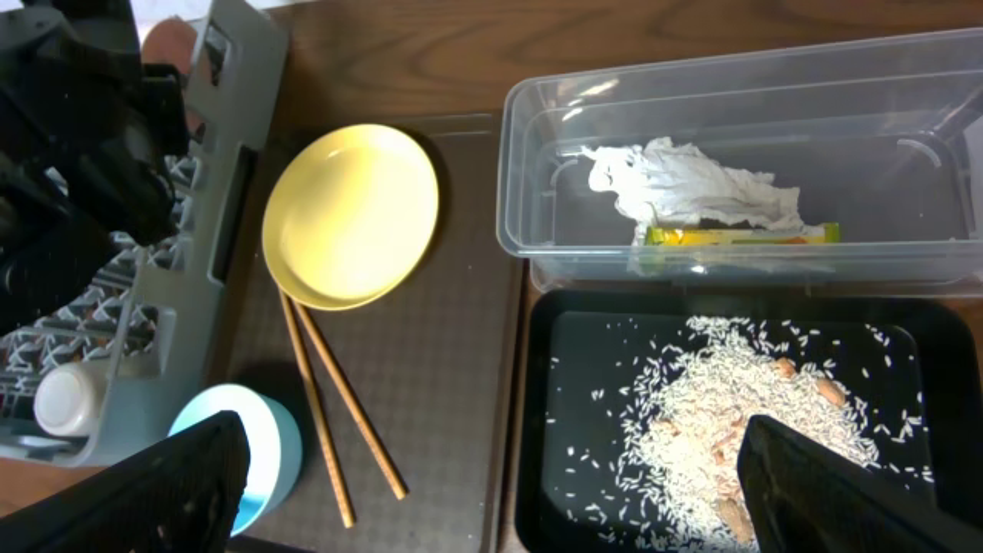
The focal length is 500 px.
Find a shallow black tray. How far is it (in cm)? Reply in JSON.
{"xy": [572, 337], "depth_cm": 39.6}
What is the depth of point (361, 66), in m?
0.541
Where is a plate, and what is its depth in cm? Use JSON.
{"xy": [349, 220], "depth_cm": 48.5}
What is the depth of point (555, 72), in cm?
47.0
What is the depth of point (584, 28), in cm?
47.4
